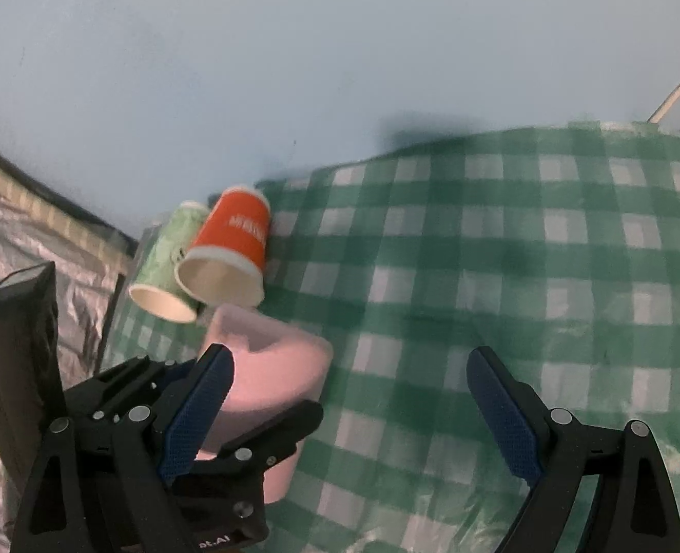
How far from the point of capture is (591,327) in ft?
0.51

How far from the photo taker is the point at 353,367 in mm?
231

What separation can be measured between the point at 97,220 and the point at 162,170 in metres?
0.36

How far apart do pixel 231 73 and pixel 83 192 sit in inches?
18.74

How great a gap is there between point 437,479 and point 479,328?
0.11 metres

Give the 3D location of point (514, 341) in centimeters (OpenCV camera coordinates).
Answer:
(11.3, 4.4, 18.2)

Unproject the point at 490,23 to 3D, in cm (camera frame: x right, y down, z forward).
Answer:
(10.7, -18.1, 15.4)

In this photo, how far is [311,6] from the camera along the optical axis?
170mm

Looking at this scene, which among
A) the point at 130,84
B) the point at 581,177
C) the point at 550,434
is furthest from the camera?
the point at 130,84

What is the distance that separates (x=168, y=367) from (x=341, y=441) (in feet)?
0.43

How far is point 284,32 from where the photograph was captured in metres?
0.19

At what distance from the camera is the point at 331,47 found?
20.4cm

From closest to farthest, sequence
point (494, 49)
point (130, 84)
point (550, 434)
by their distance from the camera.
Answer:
1. point (550, 434)
2. point (494, 49)
3. point (130, 84)

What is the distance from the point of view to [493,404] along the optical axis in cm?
8.6

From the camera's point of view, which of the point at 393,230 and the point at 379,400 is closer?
the point at 379,400

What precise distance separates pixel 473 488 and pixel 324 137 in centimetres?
32.9

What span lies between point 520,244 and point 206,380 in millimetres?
216

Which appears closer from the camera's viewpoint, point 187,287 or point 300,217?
point 187,287

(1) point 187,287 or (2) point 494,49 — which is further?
(1) point 187,287

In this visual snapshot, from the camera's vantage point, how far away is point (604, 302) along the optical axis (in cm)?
15.6

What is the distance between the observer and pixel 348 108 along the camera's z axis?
263 millimetres

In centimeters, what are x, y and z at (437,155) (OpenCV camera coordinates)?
(9.2, -11.4, 27.5)

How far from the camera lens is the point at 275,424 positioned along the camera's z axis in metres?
0.13
